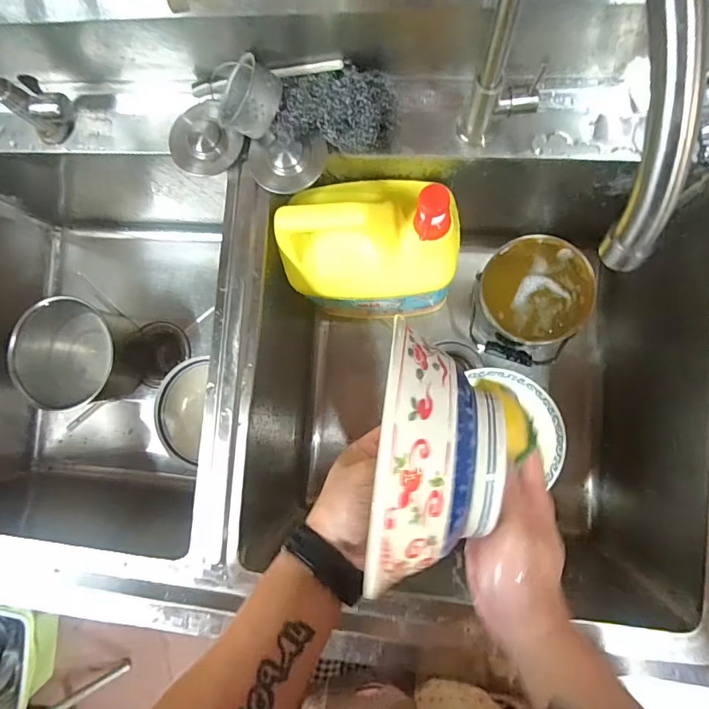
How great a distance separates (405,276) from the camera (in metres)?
0.539

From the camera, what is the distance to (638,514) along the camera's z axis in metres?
0.582

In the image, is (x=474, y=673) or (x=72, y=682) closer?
(x=474, y=673)

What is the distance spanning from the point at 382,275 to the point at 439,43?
0.774 feet

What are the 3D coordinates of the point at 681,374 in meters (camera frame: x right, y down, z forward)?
(0.353, 0.021, 0.506)

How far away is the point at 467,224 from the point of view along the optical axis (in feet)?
2.418

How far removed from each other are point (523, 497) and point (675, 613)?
0.930 ft

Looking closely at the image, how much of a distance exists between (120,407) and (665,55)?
85.1 centimetres

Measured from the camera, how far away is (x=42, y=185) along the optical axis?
80.2cm

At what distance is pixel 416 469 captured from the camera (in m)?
0.252

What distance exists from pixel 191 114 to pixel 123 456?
1.910 feet

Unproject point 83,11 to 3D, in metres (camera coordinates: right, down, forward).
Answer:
(-0.269, -0.341, 0.466)

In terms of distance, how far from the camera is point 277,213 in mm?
493

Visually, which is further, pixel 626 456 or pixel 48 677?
pixel 48 677

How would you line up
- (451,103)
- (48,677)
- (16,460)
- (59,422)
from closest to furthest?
1. (451,103)
2. (59,422)
3. (16,460)
4. (48,677)

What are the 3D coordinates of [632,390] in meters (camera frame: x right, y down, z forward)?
(0.369, 0.048, 0.622)

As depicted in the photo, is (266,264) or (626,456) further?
(626,456)

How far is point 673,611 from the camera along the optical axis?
0.459m

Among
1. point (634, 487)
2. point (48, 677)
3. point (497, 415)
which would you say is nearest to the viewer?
point (497, 415)

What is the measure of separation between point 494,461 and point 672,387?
0.366 metres

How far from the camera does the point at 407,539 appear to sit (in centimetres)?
25.9

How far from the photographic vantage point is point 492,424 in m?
0.290

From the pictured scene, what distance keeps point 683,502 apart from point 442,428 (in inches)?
14.96
